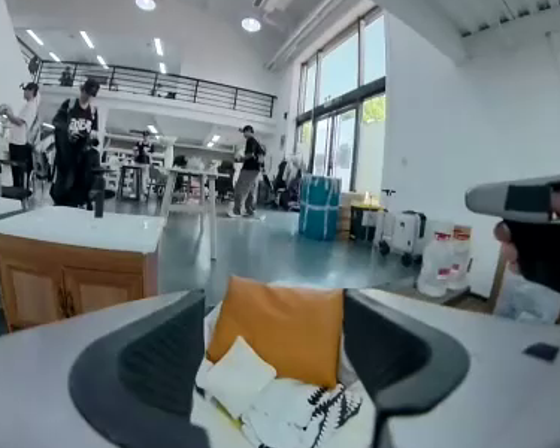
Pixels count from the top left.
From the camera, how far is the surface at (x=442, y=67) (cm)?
Approximately 214.9 centimeters
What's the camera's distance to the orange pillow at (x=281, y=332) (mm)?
Approximately 893 millimeters
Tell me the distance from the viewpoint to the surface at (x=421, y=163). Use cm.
Approximately 270.3 centimeters
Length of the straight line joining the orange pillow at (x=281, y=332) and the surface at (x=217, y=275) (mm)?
Approximately 922 millimeters
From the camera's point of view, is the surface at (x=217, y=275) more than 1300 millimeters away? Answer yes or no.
Yes
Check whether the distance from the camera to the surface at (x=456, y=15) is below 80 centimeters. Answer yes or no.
No
